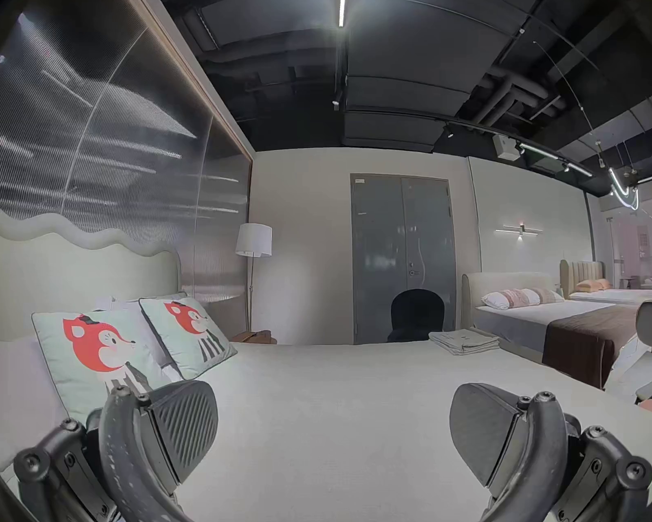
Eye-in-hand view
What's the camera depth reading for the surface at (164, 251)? ~4.2 feet
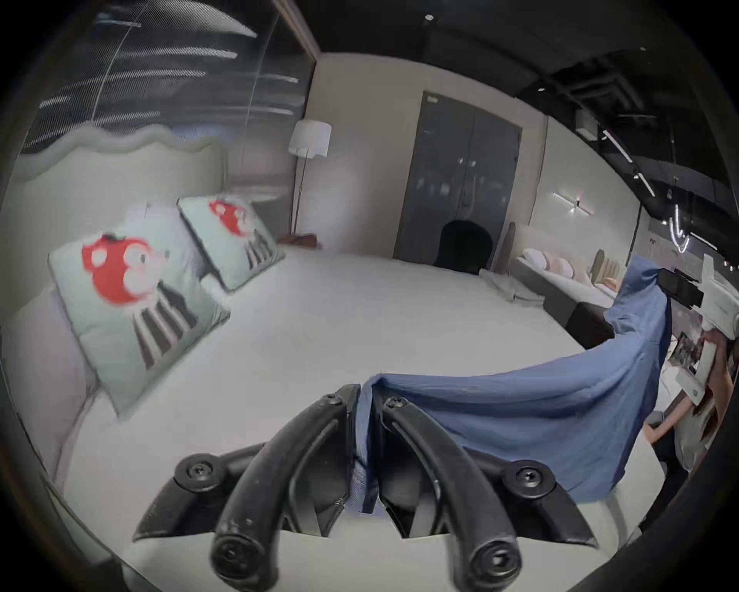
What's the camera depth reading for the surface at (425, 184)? ~7.9 feet
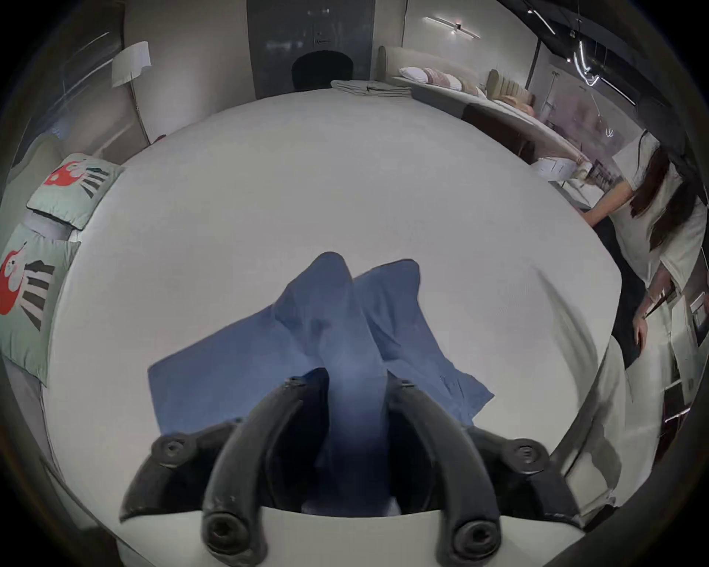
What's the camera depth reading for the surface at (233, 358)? ~0.5 feet
